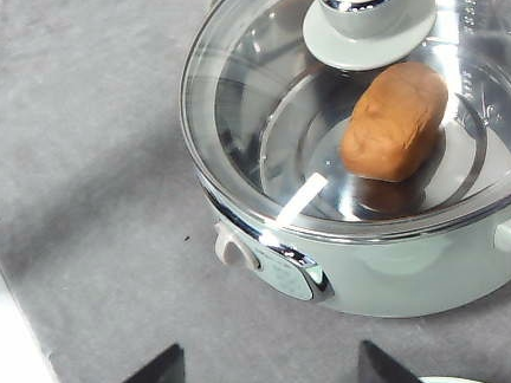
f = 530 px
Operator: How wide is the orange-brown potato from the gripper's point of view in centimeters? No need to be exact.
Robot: 6 cm
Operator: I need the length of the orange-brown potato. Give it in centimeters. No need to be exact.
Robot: 8 cm
